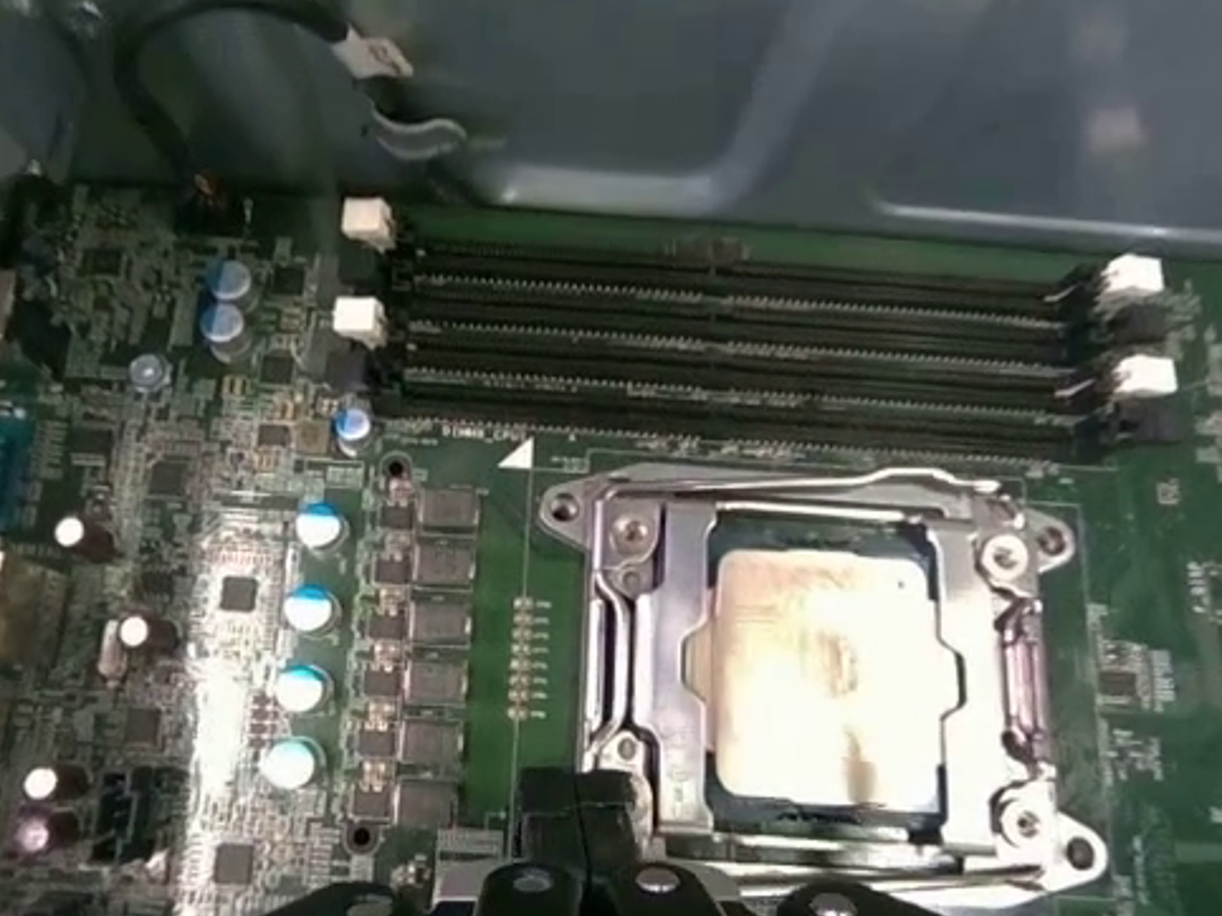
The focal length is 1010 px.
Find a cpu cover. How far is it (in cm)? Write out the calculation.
Position in the image: (1023, 649)
Endpoints: (585, 687), (1046, 687)
Span in pixels = 1046 - 585 = 461 px
Physical span ≈ 8.3 cm
Distance = focal length · physical span / span in pixels = 1010 · 8.3 / 461 = 18.2 cm
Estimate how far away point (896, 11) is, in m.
0.150
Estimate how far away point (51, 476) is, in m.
0.189
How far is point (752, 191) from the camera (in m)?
0.201
